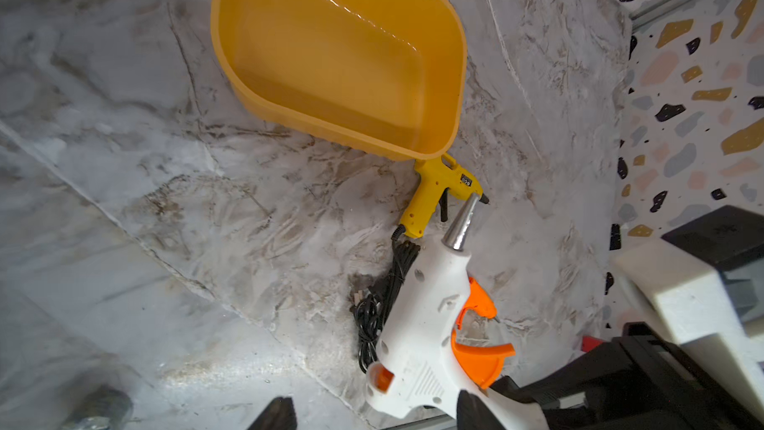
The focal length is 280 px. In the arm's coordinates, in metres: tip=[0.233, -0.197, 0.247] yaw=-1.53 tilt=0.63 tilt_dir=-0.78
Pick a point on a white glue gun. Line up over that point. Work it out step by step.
White glue gun: at (419, 374)
Spot straight below the gripper: (273, 289)
Offset right in the image ≈ 0.043 m
Offset up in the image ≈ -0.014 m
Image right, in the arm's axes = (cos(yaw), sin(yaw)) = (cos(-1.53), sin(-1.53)) = (0.041, -0.999)
Image up, in the arm's axes = (-sin(yaw), cos(yaw)) = (0.999, 0.041)
Move = offset right × image right + offset up × image up = 0.043 × (0.041, -0.999) + (-0.014) × (0.999, 0.041) = (-0.012, -0.044) m
Goal = tip + move = (0.233, -0.197) + (-0.012, -0.044) = (0.221, -0.241) m
Length of the move = √((-0.012)² + (-0.044)²) = 0.046 m
Lined up to begin with (within 0.02 m)? 0.046 ≥ 0.02, so no
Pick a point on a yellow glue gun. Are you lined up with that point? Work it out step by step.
Yellow glue gun: at (444, 178)
Spot straight below the gripper: (273, 289)
Offset right in the image ≈ 0.208 m
Offset up in the image ≈ 0.122 m
Image right, in the arm's axes = (cos(yaw), sin(yaw)) = (cos(-1.53), sin(-1.53)) = (0.041, -0.999)
Image up, in the arm's axes = (-sin(yaw), cos(yaw)) = (0.999, 0.041)
Move = offset right × image right + offset up × image up = 0.208 × (0.041, -0.999) + 0.122 × (0.999, 0.041) = (0.130, -0.203) m
Goal = tip + move = (0.233, -0.197) + (0.130, -0.203) = (0.363, -0.400) m
Length of the move = √(0.130² + (-0.203)²) = 0.241 m
Lined up (within 0.02 m)? 0.241 ≥ 0.02, so no
